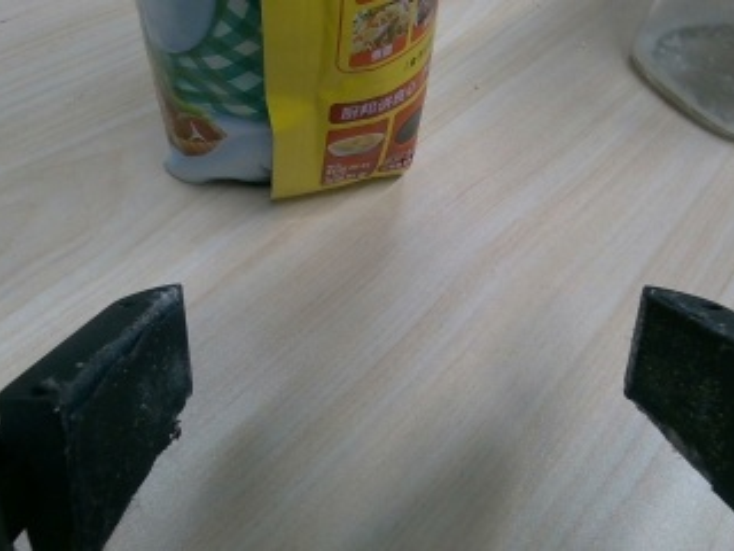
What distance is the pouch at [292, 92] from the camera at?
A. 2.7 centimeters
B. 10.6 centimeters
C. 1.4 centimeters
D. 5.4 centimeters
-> B. 10.6 centimeters
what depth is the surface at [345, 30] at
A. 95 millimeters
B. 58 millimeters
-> A. 95 millimeters
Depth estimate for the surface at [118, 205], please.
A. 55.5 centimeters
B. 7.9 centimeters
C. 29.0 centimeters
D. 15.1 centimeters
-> D. 15.1 centimeters
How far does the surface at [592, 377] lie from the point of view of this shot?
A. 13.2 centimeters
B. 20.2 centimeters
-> A. 13.2 centimeters
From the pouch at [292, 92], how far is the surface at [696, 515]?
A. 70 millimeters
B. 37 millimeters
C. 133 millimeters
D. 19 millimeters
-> C. 133 millimeters
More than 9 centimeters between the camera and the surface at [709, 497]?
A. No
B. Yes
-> B. Yes
